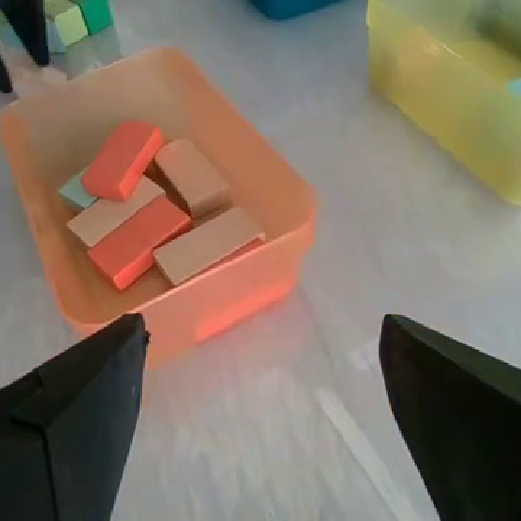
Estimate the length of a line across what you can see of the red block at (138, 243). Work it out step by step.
True size ~ 5.9 cm
Edge pixels: (102, 273), (178, 210)
Size in the image = sqrt((178 - 102)**2 + (273 - 210)**2) = 99 px
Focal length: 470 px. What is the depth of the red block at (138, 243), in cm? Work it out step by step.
Depth = focal length * true size / size in the image = 470 * 5.9 / 99 = 28.0 cm
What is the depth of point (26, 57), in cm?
45.8
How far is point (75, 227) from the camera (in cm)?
29.2
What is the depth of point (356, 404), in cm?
22.8
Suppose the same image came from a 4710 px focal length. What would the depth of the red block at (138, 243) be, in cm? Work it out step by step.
Depth = focal length * true size / size in the image = 4710 * 5.9 / 99 = 280.7 cm
